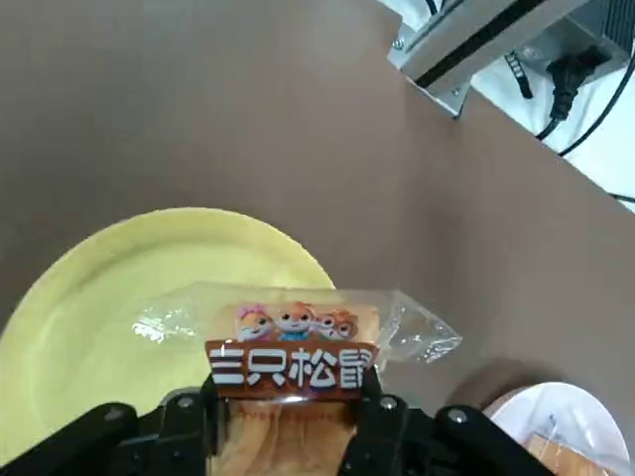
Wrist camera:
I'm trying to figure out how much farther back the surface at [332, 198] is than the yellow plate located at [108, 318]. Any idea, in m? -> About 0.06 meters
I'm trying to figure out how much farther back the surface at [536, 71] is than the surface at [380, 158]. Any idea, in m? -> About 0.07 meters
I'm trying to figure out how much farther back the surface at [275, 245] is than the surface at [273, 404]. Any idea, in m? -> About 0.11 meters
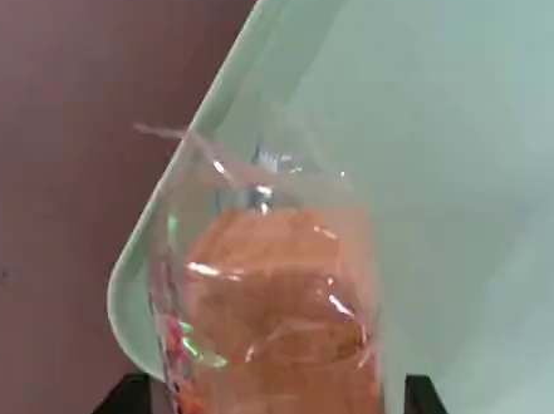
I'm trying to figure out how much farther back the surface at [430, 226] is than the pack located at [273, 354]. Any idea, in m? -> About 0.06 meters
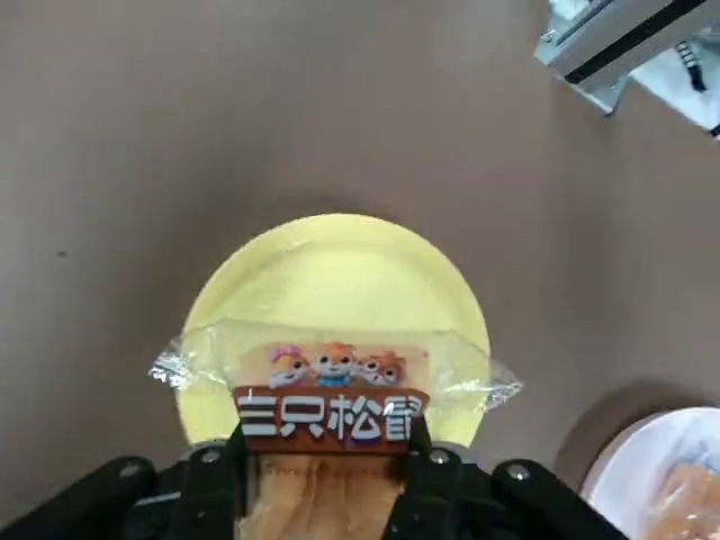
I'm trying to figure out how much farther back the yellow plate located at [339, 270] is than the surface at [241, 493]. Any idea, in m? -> About 0.16 meters
